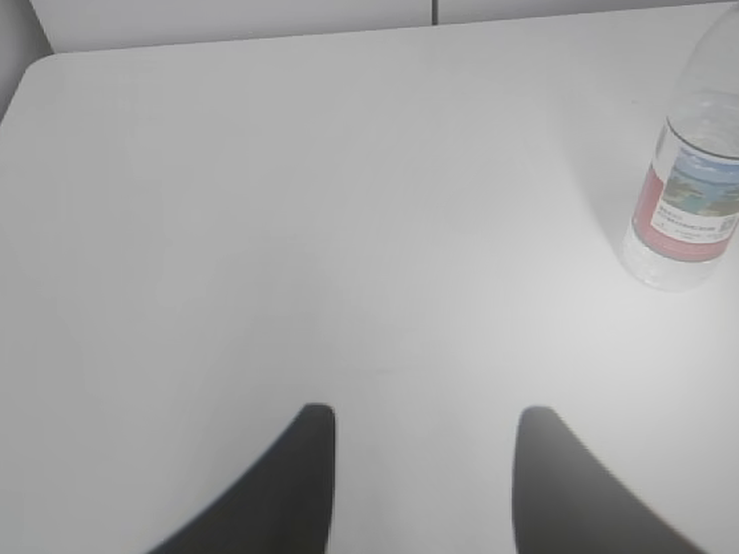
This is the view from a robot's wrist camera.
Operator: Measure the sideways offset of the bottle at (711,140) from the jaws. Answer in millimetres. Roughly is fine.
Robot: right by 155 millimeters
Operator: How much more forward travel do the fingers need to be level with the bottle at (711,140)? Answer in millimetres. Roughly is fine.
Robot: 261 millimeters
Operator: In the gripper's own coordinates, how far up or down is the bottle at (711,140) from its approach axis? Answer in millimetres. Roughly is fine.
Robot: up by 10 millimeters
